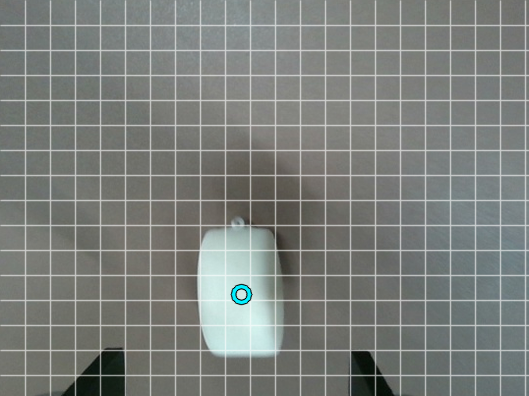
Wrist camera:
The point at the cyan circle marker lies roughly 3.3 centimeters from the fingertips.
